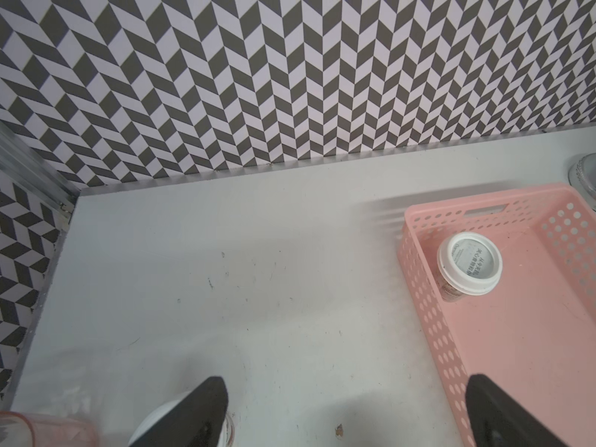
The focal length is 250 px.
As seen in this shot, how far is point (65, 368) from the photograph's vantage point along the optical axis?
0.32m

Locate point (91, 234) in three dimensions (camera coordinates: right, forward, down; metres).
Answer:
(-0.302, 0.418, 0.017)

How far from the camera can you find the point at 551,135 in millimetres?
482

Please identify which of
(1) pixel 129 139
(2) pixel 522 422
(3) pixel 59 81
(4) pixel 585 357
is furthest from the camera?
(1) pixel 129 139

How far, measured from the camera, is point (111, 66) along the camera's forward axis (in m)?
0.35

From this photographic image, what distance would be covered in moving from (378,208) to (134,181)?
422mm

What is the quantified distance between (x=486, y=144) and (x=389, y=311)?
403 millimetres

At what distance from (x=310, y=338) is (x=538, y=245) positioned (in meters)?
0.38

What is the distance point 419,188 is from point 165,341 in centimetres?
43.1

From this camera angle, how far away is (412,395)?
0.26m

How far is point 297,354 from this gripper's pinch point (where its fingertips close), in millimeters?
224

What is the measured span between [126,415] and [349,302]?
269 millimetres

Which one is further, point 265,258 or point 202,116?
point 202,116

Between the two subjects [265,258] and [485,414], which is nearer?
[485,414]

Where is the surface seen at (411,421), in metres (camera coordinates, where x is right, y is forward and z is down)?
(0.123, 0.247, 0.201)

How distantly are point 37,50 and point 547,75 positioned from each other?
748 millimetres

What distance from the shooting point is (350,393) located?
26.8 cm

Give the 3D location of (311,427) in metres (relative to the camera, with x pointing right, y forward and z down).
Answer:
(0.015, 0.256, 0.203)

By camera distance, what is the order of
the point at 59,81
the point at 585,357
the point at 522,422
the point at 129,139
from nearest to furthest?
1. the point at 522,422
2. the point at 585,357
3. the point at 59,81
4. the point at 129,139

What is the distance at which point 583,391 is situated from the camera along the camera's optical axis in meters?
0.24

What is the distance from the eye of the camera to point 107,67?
0.35 metres

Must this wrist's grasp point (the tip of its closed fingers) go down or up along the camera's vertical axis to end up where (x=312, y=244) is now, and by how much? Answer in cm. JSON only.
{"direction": "up", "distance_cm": 2.5}

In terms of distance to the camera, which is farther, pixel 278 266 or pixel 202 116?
pixel 202 116

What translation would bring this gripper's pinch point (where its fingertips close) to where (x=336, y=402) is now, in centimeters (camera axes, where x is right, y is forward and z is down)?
(3.0, 17.4, 13.1)

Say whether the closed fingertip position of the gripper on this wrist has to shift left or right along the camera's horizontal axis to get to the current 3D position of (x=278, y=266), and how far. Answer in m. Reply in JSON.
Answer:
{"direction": "left", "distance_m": 0.038}

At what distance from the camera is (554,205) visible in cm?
32.7

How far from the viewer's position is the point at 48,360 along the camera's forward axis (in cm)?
32.2
